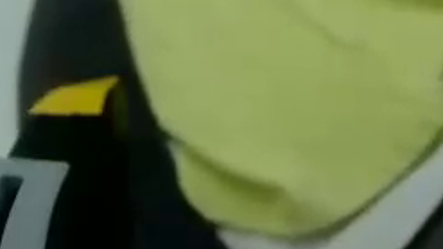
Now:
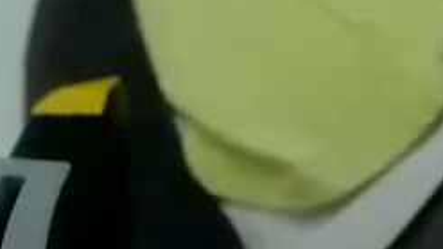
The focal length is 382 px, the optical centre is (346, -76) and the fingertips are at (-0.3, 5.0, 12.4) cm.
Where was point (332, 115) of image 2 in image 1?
[327, 139]
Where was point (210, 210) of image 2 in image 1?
[205, 235]
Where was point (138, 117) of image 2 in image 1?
[134, 134]
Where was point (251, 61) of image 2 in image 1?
[244, 84]
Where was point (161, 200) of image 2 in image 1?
[157, 221]
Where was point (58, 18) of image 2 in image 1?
[50, 36]
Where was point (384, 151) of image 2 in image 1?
[380, 174]
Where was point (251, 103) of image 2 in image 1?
[245, 127]
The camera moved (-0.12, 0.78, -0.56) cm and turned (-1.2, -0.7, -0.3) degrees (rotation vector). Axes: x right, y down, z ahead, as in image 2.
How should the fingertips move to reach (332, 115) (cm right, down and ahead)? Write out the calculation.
In image 1: (327, 139)
Lens distortion: too large to triangulate
Estimated depth ≈ 21.1 cm
Right of the camera ≈ -0.8 cm
Down from the camera ≈ 11.6 cm
From the fingertips = (right, down, depth) − fingertips = (-0.8, 11.6, 21.1) − (-0.3, 5.0, 12.4) = (-0.5, 6.6, 8.7) cm
Between the fingers? no
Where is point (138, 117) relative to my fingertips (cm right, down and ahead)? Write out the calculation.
In image 1: (134, 134)
Lens distortion: too large to triangulate
Estimated depth ≈ 17.2 cm
Right of the camera ≈ -11.7 cm
Down from the camera ≈ 10.9 cm
From the fingertips = (right, down, depth) − fingertips = (-11.7, 10.9, 17.2) − (-0.3, 5.0, 12.4) = (-11.4, 5.9, 4.8) cm
Between the fingers? no
